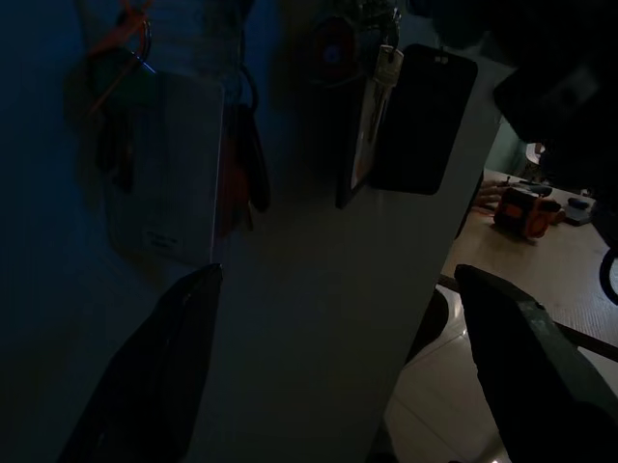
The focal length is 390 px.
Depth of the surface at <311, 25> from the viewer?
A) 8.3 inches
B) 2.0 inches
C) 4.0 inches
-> A)
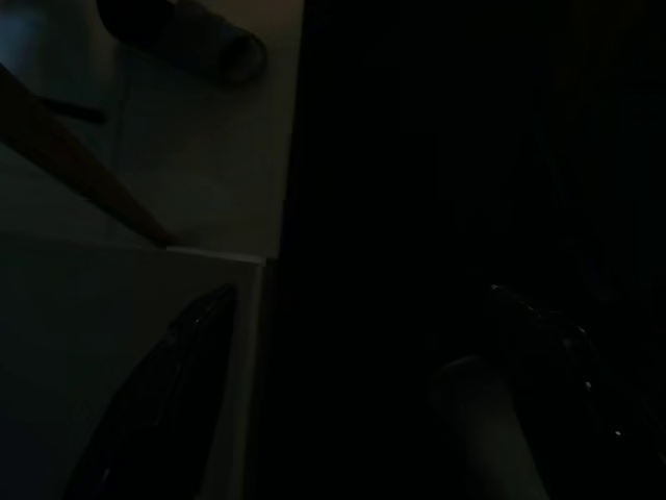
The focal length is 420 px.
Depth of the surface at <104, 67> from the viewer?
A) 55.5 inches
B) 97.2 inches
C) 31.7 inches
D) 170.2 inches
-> C)
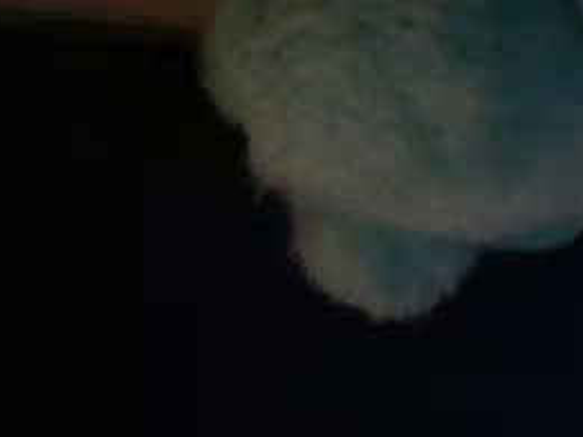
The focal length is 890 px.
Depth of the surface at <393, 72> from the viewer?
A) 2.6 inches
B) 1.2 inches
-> A)
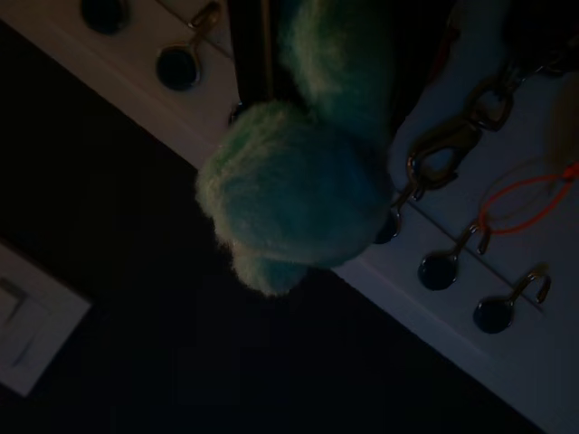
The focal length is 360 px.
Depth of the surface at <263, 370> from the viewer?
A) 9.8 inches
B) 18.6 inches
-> A)
